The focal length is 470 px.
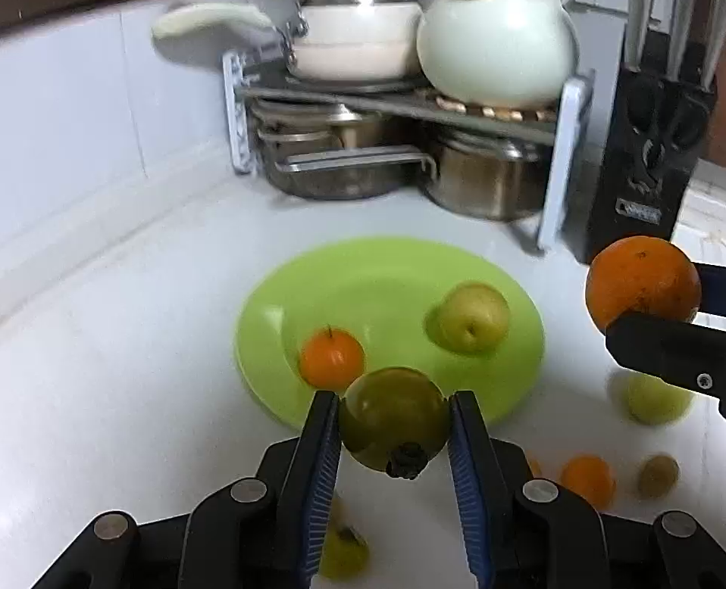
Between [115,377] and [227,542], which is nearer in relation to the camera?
[227,542]

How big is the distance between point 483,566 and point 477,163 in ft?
1.414

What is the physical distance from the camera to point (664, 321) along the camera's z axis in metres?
0.116

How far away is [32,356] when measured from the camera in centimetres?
32.8

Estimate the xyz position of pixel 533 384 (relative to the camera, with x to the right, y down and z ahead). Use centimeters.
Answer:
(10.8, 5.8, 28.1)

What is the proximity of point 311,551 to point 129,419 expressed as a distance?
26.3 centimetres

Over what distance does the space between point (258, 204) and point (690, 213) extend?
0.538m

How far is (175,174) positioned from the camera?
0.511 metres

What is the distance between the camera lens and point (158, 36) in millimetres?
407

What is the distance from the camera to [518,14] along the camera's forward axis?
12.53 inches

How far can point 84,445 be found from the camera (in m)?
0.264

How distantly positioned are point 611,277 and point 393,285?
259 millimetres

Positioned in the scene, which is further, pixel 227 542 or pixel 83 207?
pixel 83 207

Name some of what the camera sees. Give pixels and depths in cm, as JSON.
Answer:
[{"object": "brown fruit", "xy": [659, 475], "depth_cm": 21.3}, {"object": "green apple", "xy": [652, 401], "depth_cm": 25.1}, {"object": "black knife block", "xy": [655, 150], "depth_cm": 32.2}, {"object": "green plate", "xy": [377, 278], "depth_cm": 39.7}, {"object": "white teapot", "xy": [493, 45], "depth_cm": 33.7}, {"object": "yellow-green pear", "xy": [474, 316], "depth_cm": 29.9}]

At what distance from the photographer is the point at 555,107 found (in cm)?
39.6

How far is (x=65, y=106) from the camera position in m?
0.369

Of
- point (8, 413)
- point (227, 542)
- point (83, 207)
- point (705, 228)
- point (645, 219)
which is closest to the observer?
point (227, 542)

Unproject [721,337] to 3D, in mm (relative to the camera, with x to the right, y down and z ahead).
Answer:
(96, 12, 98)
